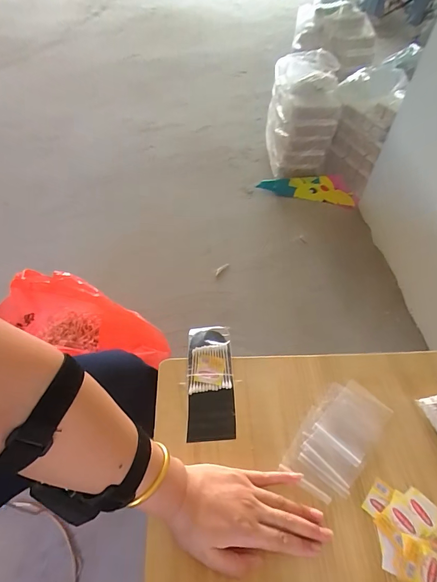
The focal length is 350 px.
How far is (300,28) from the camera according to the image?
1919 mm

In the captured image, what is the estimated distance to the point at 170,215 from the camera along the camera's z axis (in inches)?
60.01

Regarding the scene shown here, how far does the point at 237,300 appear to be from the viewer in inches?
48.82

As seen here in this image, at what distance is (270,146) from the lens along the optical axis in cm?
170.4

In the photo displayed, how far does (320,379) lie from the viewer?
0.513 meters

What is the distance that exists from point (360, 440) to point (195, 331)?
280 mm

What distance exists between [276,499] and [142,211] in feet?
4.436

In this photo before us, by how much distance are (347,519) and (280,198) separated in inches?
55.98

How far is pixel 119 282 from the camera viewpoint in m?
1.326

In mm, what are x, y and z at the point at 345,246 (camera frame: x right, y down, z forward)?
(478, -168, 1311)

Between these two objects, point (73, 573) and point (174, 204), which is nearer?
point (73, 573)

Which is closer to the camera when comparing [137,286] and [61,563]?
[61,563]

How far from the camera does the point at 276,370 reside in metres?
0.523

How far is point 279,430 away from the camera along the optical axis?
462 millimetres

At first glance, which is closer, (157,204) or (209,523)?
(209,523)

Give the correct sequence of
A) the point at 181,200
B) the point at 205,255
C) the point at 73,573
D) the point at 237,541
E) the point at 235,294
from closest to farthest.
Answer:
the point at 237,541 < the point at 73,573 < the point at 235,294 < the point at 205,255 < the point at 181,200

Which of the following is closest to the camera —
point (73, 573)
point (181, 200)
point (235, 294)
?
point (73, 573)

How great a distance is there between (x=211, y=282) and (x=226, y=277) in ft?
0.193

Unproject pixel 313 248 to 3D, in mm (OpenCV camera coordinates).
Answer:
(360, -162, 1318)

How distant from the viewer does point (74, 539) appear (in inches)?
30.86

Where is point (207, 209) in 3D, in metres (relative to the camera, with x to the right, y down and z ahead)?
(-0.050, -0.373, 1.587)

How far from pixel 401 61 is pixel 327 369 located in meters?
2.531

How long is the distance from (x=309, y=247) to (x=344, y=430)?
94.9cm
